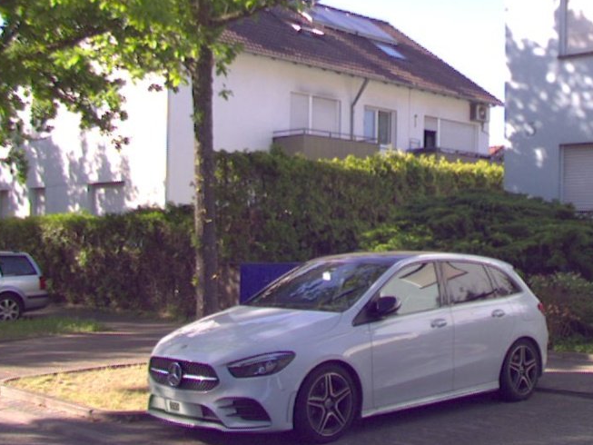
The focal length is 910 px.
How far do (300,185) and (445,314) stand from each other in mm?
10617

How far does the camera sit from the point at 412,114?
30557 millimetres

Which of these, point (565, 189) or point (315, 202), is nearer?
point (565, 189)

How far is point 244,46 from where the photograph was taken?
34.7 feet

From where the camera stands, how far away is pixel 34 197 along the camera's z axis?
29.7 m

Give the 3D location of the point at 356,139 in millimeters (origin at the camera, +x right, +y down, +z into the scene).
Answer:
(1968, -2572, 28849)

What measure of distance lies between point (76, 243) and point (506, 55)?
35.4ft

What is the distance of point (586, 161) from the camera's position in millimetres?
14803

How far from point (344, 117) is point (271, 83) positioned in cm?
310

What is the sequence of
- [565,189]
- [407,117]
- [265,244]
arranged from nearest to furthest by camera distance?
[565,189]
[265,244]
[407,117]

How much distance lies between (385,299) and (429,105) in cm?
2266

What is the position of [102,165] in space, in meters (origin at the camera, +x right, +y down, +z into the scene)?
(-5.38, -1.57, 26.27)

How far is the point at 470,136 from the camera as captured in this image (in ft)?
108

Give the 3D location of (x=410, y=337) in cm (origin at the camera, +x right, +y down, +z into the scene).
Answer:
(102, 99, 795)

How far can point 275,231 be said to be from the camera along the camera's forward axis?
59.6 feet

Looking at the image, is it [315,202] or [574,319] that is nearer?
[574,319]

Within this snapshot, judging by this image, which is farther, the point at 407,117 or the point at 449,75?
the point at 449,75

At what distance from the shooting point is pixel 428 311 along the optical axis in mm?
8314

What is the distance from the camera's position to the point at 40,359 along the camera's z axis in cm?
1335

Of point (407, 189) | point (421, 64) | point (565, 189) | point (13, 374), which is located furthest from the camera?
point (421, 64)

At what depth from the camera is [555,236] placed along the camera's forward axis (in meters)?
12.7

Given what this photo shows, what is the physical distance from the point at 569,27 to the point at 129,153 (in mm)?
13664

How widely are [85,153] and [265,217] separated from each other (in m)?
10.5
